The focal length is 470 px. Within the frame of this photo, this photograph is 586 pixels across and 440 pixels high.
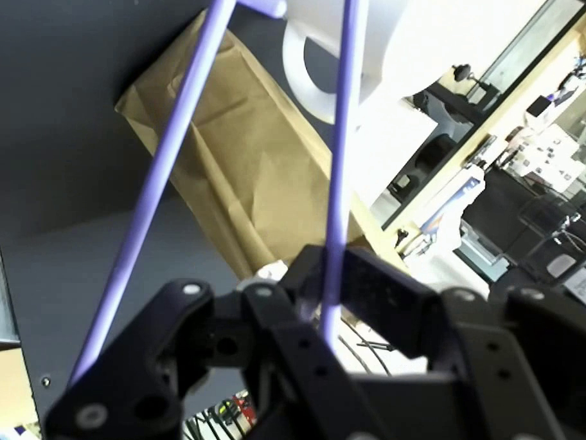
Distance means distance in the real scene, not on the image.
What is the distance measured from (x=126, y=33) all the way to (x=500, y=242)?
65.80 inches

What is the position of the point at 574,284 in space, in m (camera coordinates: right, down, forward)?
(1.082, 0.248, 1.942)

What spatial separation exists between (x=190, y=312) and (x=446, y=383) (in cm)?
5.7

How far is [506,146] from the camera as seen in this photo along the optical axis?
1609 millimetres

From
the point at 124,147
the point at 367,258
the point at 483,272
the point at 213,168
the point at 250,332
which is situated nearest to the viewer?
the point at 250,332

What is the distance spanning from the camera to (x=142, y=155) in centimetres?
53.8

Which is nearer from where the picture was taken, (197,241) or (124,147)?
(124,147)

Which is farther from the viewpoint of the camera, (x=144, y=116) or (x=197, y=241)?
(x=197, y=241)

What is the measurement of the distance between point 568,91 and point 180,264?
55.60 inches

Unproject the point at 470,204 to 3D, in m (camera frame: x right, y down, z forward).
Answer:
(0.641, -0.055, 1.787)

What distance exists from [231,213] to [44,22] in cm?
23.0

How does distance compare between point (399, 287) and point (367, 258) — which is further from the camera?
point (367, 258)

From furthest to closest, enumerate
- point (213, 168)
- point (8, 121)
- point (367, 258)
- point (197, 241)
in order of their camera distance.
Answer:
point (197, 241)
point (8, 121)
point (213, 168)
point (367, 258)

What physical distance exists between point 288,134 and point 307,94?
19.8 centimetres

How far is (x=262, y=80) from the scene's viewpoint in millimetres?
388

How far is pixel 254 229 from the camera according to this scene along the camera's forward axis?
1.028 feet

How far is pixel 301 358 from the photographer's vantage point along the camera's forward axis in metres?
0.093

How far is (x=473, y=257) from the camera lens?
7.488 ft

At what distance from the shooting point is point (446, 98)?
5.597 feet

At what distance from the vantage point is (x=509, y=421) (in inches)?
3.05

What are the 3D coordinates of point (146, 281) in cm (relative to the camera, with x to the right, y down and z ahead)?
(-19.6, 8.2, 61.2)

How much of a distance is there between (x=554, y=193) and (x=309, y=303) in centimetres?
180.7

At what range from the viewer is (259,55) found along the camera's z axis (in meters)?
0.534
